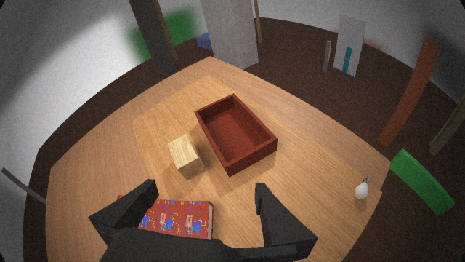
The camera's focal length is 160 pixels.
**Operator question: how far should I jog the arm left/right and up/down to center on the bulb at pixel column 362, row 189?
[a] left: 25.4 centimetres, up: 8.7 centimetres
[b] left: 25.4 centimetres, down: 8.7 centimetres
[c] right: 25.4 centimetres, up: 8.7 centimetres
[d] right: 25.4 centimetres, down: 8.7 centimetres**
[d]

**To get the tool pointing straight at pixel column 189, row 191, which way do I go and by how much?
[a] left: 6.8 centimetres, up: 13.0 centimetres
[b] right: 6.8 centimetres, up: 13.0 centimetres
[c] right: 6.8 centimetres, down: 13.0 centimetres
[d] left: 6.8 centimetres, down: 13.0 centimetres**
[d]

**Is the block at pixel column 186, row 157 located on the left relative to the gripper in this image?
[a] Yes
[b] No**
[a]

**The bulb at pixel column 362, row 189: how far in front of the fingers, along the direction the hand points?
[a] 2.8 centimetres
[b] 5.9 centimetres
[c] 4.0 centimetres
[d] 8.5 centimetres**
[d]

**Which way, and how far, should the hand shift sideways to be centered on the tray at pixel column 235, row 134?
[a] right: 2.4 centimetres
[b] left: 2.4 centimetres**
[a]

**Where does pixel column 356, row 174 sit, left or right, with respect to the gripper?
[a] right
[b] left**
[a]

